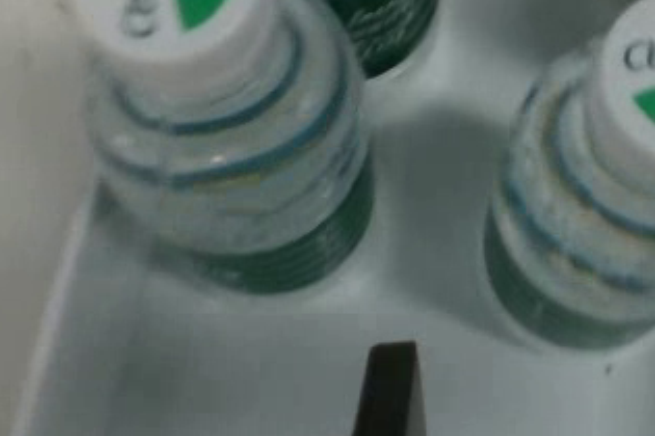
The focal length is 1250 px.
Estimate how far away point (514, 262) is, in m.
0.29
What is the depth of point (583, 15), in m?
0.41
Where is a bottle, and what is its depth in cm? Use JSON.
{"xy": [227, 79], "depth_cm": 21.4}
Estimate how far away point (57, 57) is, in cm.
39.8
